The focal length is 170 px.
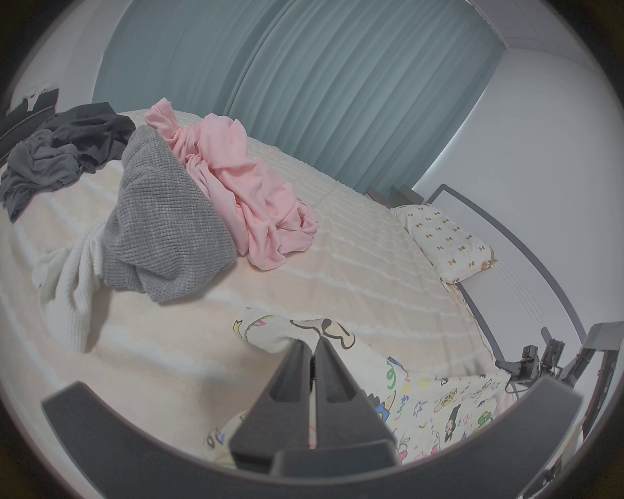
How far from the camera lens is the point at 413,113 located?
0.99 m

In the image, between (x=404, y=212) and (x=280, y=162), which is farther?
(x=404, y=212)

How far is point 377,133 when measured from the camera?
1.12 m

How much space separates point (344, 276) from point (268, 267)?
14.9 cm

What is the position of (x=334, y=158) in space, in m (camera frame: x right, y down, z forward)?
(0.190, -0.732, 1.248)

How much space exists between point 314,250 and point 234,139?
226 millimetres

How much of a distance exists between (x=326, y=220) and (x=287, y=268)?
0.24 m

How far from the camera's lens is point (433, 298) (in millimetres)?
459

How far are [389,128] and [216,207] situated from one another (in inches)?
58.68

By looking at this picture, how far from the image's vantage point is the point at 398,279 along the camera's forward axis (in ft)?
1.37

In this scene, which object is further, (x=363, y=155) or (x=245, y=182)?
(x=363, y=155)

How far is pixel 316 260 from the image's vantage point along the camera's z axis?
0.981ft

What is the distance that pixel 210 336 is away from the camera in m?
0.13

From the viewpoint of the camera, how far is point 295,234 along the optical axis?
277 millimetres

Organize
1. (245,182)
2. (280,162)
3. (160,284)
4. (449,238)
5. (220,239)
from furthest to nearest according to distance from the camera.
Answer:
1. (449,238)
2. (280,162)
3. (245,182)
4. (220,239)
5. (160,284)

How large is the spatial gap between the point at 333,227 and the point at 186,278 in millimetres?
374

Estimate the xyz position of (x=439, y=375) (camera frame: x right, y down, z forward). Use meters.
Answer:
(0.250, 0.244, 0.229)

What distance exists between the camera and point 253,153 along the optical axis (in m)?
0.61

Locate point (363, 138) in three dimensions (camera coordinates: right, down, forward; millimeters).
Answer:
(421, -883, 1160)

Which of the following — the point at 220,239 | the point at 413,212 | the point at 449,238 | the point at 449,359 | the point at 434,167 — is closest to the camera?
the point at 220,239

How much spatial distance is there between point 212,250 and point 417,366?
0.35m

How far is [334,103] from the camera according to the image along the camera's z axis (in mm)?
967

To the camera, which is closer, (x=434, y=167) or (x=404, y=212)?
(x=404, y=212)
